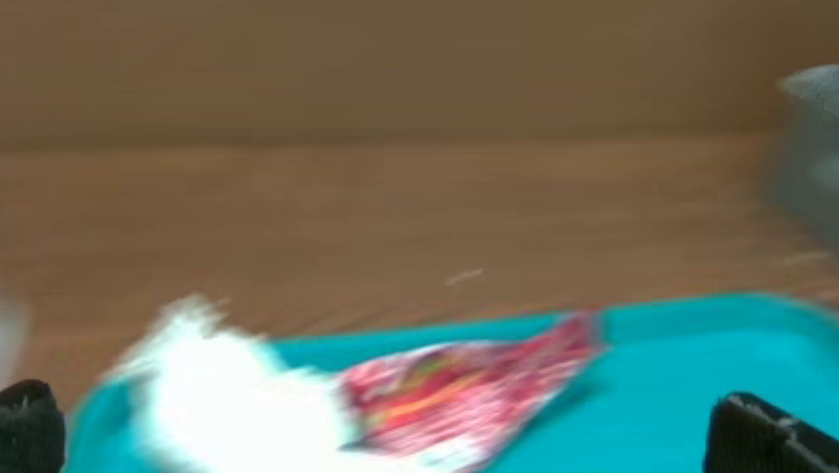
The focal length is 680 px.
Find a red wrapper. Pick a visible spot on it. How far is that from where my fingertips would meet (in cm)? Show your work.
Where the fingertips would meet: pixel (380, 419), depth ≈ 9.5 cm
Red wrapper: pixel (448, 396), depth ≈ 32.3 cm
Ahead = object depth - fingertip depth = 32.3 - 9.5 = 22.8 cm
Right of the fingertips ≈ 3.0 cm
Down from the fingertips ≈ 7.0 cm
Total distance = sqrt(ahead^2 + right^2 + down^2) = sqrt(22.8^2 + 3.0^2 + 7.0^2) = 24.0 cm
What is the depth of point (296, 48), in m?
0.590
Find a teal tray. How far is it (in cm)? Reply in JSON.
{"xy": [608, 446], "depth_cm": 31.8}
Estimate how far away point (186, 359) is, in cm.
29.9
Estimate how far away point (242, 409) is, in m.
0.290
